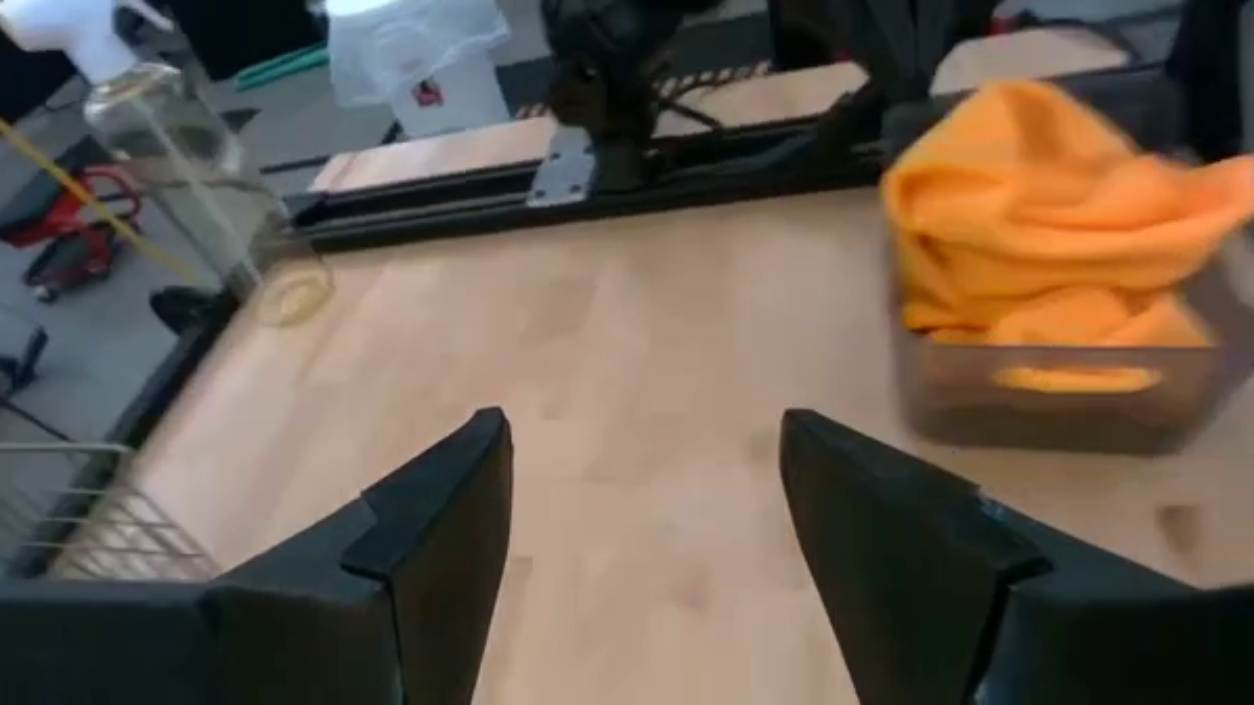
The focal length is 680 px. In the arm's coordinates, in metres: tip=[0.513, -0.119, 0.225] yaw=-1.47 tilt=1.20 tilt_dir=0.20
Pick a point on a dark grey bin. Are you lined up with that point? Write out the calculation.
Dark grey bin: at (1047, 389)
Going straight down, the gripper lands: below the image
Error right in the image ~ 0.140 m
Error up in the image ~ 0.120 m
Image right, in the arm's axes = (cos(yaw), sin(yaw)) = (cos(-1.47), sin(-1.47)) = (0.101, -0.995)
Image up, in the arm's axes = (-sin(yaw), cos(yaw)) = (0.995, 0.101)
Move = error right * image right + error up * image up = 0.140 * (0.101, -0.995) + 0.120 * (0.995, 0.101) = (0.134, -0.127) m
Goal = tip + move = (0.513, -0.119) + (0.134, -0.127) = (0.647, -0.246) m
Distance to move = sqrt(0.134**2 + (-0.127)**2) = 0.185 m
Lined up (within 0.02 m)? 0.185 >= 0.02, so no
